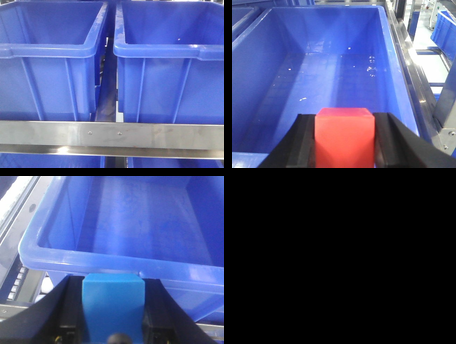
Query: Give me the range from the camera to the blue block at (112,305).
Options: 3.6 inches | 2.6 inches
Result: 3.6 inches
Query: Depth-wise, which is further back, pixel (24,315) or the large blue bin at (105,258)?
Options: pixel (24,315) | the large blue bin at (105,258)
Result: the large blue bin at (105,258)
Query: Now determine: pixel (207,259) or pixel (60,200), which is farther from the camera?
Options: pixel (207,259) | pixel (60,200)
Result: pixel (207,259)
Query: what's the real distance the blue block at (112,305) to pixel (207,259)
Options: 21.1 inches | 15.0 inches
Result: 15.0 inches
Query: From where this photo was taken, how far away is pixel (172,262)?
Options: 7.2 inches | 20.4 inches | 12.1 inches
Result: 7.2 inches
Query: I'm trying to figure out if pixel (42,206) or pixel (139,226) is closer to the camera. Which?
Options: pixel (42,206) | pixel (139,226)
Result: pixel (42,206)
